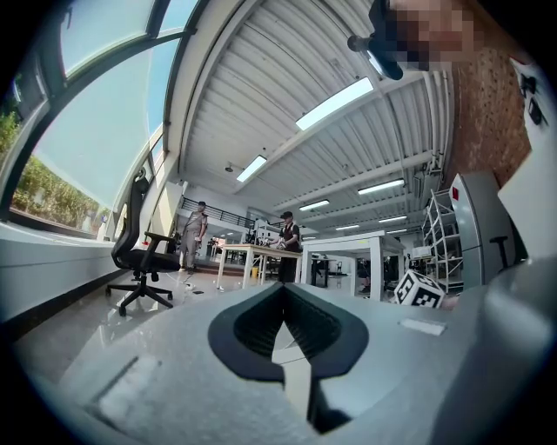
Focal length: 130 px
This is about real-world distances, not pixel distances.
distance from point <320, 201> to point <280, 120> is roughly 2.66 m
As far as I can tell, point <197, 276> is 2.29 m from the camera.
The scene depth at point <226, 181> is 3.99 m.
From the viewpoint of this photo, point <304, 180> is 3.62 m away.
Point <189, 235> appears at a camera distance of 2.62 m.
